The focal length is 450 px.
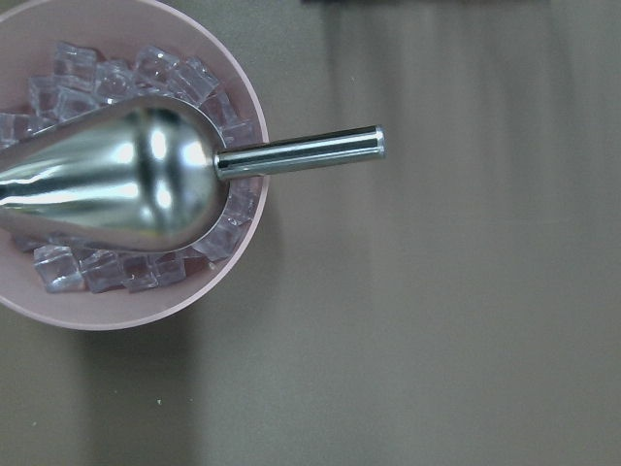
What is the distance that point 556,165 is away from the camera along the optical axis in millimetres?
381

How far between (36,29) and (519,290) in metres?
0.402

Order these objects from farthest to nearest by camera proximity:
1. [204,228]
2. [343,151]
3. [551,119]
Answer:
[551,119], [204,228], [343,151]

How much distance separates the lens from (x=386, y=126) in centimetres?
37.1

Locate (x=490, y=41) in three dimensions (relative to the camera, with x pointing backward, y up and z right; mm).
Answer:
(-375, 159, 150)

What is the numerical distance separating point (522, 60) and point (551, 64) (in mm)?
26

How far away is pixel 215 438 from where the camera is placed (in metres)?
0.366

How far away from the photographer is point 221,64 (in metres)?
0.279

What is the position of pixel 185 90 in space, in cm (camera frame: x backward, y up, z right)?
(-30.2, 9.5, -8.5)

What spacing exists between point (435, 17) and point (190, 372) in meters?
0.354

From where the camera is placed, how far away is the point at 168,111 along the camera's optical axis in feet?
0.821

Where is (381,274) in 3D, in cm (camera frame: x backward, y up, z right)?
(-37.3, -3.6, 5.8)

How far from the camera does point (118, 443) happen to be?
0.361 m

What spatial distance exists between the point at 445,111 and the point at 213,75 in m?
0.192

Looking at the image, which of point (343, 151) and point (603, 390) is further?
point (603, 390)

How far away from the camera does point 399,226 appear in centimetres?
37.3

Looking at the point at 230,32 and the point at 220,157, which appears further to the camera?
the point at 230,32

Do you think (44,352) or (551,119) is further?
(551,119)

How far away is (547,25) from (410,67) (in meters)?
0.124

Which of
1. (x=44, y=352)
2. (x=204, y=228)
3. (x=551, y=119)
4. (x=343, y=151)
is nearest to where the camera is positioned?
(x=343, y=151)

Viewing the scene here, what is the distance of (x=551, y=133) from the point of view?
1.247 ft

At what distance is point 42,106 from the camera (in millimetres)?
299

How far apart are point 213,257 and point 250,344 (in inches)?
3.96
